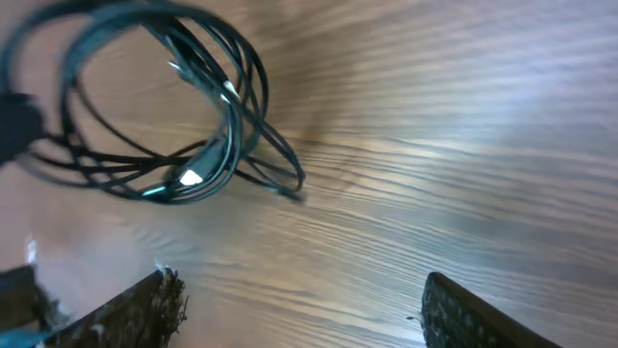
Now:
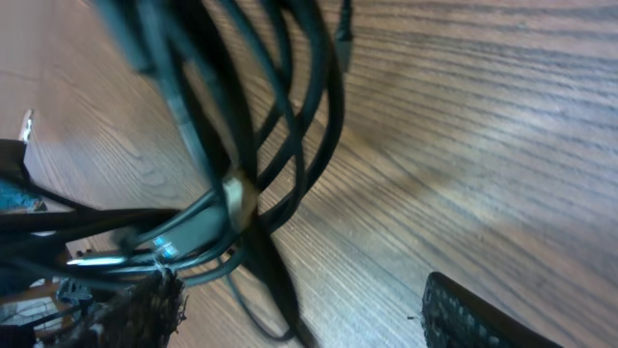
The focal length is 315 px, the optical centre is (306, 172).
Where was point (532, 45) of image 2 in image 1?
[309, 33]
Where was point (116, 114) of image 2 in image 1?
[97, 199]
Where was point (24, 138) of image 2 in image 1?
[31, 260]
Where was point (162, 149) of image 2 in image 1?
[139, 206]
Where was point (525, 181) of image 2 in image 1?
[338, 108]
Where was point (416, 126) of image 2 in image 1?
[276, 106]
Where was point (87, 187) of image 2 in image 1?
[95, 269]
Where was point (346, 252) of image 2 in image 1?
[274, 207]
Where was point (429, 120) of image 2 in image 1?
[281, 99]
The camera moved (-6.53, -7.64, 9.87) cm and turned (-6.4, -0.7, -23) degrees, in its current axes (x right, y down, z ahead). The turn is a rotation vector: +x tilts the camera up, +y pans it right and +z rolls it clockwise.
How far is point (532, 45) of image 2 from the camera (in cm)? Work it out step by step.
In image 1: (309, 33)
Lens distortion: small
Corrected for the turn = (309, 33) rotated by (6.4, 0.7, 23) degrees = (378, 3)
Disparity in x = 378 - 532 = -154 px
Pixels from centre = 378 - 306 = 72 px
Depth = (focal length * move right - pixels from centre * move ahead) / disparity = (315 * (-6.53) - 72 * 9.87) / (-154) = (-2056.95 - 710.64) / (-154) = -2767.59 / (-154) = 18.0 cm
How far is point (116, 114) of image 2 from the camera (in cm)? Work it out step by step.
In image 1: (97, 199)
Lens distortion: small
Corrected for the turn = (97, 199) rotated by (6.4, 0.7, 23) degrees = (113, 81)
Disparity in y = 81 - 114 = -33 px
Pixels from centre = 81 - 172 = -91 px
Depth = (focal length * move down - pixels from centre * move ahead) / disparity = (315 * (-7.64) - (-91) * 9.87) / (-33) = (-2406.6 - (-898.17)) / (-33) = -1508.43 / (-33) = 45.7 cm
